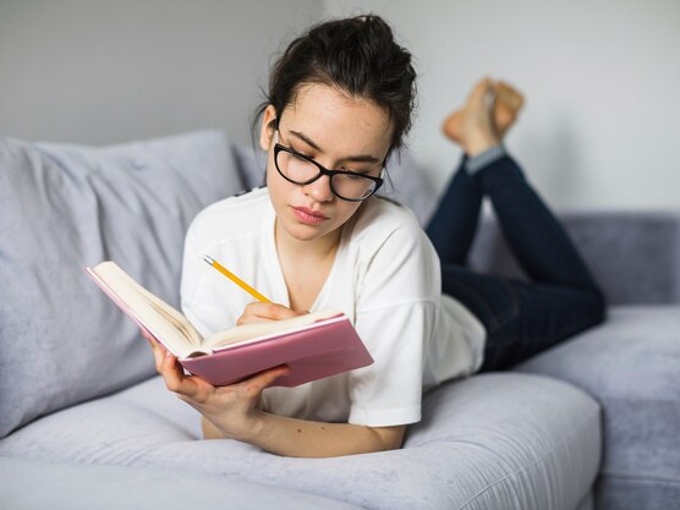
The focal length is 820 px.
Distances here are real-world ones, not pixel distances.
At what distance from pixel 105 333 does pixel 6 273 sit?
0.77 feet

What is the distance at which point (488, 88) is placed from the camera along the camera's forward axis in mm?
2474

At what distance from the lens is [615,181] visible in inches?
116

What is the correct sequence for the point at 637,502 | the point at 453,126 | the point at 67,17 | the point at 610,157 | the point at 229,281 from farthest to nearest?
the point at 610,157, the point at 453,126, the point at 67,17, the point at 637,502, the point at 229,281

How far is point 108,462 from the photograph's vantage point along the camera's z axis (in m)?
1.21

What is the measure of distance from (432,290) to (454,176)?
108 cm

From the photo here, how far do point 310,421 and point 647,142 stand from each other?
2.10 meters

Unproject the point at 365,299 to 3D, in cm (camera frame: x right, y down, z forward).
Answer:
(4, 7, 126)

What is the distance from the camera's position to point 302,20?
3036 mm

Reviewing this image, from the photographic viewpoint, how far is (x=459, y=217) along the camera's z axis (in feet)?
7.56

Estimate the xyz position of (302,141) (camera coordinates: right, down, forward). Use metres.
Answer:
(-0.05, -0.15, 1.11)

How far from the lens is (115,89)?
7.23ft

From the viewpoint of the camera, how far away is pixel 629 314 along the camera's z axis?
2.27 m

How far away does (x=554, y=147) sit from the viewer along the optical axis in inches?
120

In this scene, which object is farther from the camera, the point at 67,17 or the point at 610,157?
the point at 610,157

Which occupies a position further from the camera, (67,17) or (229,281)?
(67,17)

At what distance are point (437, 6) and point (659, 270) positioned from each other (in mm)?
1315

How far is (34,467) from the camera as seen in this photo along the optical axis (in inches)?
38.4

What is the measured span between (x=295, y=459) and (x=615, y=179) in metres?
2.16

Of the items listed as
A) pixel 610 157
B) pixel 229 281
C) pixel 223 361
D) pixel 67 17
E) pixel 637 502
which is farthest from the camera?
pixel 610 157

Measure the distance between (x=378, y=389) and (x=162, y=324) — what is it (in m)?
0.39

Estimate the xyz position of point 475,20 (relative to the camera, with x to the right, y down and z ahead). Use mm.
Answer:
(511, -887, 3092)

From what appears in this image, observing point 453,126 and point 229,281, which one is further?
point 453,126
